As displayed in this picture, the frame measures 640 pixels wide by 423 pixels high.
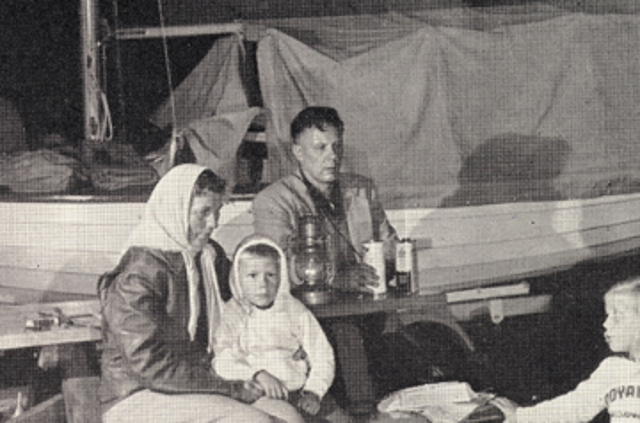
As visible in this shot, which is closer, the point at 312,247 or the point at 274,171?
the point at 312,247

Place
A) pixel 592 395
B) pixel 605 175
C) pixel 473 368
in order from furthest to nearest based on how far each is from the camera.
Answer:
pixel 605 175
pixel 473 368
pixel 592 395

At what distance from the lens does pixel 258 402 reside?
17.8ft

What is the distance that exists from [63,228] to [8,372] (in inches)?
93.2

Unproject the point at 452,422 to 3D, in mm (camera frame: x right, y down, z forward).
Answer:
(571, 907, 5945)

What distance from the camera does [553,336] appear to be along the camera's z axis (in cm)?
982

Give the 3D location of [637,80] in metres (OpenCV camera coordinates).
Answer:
(2.17, -0.89, 9.47)

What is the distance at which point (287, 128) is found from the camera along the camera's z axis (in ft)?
28.2

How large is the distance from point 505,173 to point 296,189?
2.70m

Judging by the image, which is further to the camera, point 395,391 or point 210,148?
point 210,148

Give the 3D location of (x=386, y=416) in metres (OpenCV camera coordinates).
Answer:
(0.29, 0.89, 5.95)

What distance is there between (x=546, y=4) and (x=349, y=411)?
180 inches

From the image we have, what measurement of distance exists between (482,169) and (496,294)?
1602 millimetres

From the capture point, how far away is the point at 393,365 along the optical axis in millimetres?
6979

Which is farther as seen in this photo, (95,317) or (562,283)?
(562,283)

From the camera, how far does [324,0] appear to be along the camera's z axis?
12.5 m

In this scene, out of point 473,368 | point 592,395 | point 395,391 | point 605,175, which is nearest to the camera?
point 592,395

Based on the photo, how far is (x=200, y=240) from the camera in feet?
18.3

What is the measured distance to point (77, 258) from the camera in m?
9.27

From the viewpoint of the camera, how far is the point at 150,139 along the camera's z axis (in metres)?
10.7

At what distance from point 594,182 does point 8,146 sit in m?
3.97

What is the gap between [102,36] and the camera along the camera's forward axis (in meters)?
9.77

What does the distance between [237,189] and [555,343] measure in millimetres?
2596
